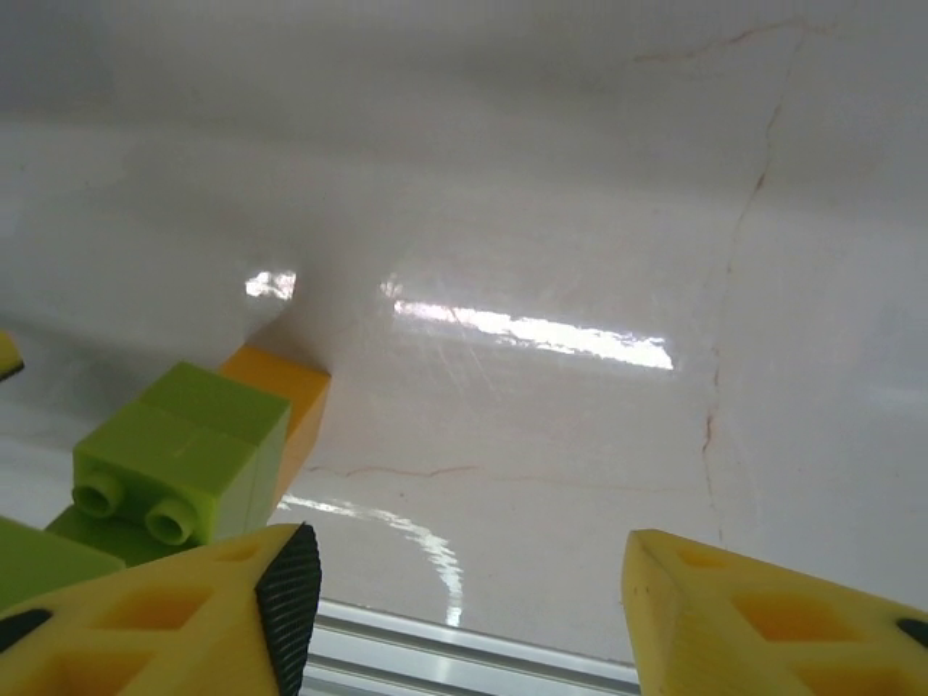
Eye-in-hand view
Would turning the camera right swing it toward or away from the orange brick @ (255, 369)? Away from.
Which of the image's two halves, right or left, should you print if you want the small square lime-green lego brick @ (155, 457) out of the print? Right.
